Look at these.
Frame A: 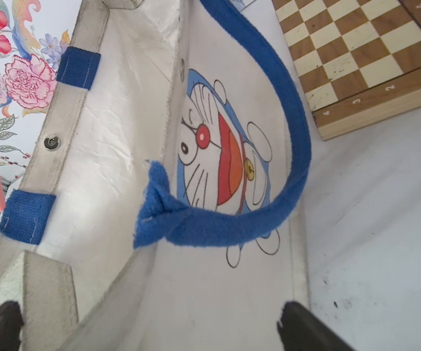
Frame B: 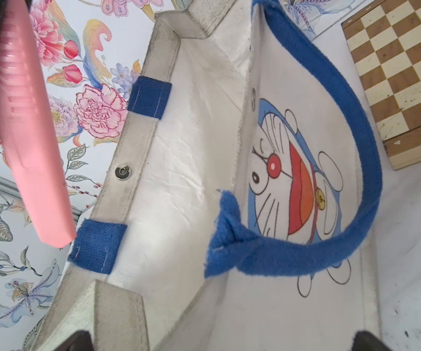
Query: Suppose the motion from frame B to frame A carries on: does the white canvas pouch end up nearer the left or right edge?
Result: left
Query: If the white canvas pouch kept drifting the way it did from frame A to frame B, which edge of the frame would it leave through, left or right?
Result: right
